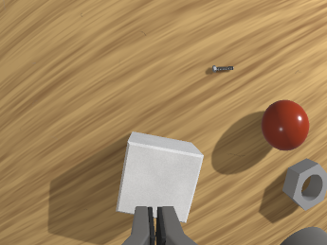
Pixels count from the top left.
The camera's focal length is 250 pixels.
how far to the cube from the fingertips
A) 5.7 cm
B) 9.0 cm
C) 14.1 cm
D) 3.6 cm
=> D) 3.6 cm
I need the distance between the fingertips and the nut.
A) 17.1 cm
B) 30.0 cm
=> A) 17.1 cm
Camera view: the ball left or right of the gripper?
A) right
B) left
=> A) right
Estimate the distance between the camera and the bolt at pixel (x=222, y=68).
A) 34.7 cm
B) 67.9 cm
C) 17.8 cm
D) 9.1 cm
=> C) 17.8 cm
